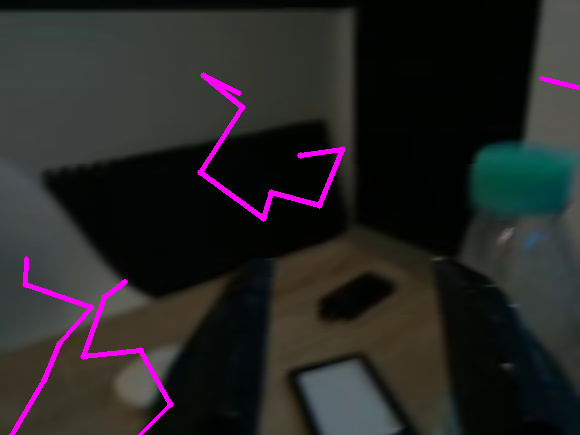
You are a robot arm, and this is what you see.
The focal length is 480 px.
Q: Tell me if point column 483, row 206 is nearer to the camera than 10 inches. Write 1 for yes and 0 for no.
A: 1
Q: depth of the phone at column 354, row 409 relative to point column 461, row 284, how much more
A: around 9.9 inches
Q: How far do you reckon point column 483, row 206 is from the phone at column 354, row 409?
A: around 9.2 inches
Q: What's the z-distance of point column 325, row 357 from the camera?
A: around 16.2 inches
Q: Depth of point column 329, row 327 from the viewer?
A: around 18.0 inches
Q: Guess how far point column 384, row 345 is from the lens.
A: around 16.7 inches
